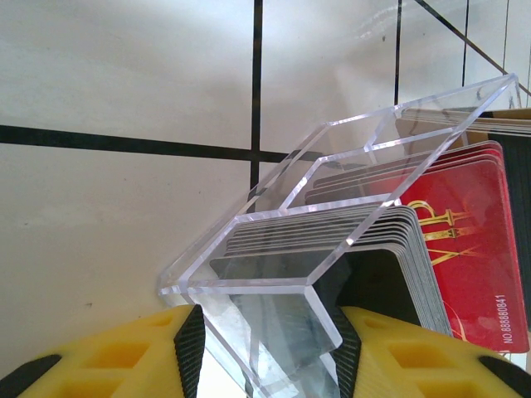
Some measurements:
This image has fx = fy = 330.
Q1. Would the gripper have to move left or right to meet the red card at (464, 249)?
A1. right

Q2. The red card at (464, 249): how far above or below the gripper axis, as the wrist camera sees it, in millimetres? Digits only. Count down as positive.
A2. -13

